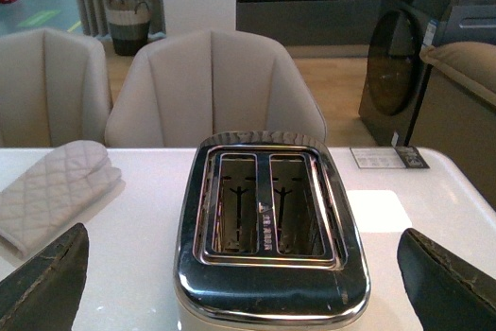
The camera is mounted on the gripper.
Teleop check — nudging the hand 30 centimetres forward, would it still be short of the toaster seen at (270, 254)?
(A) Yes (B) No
B

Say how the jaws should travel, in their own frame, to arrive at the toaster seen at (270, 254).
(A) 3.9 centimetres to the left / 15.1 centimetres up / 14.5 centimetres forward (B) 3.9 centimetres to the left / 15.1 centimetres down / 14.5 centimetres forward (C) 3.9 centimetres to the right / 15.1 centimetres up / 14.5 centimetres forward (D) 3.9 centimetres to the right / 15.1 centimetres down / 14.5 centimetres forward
D

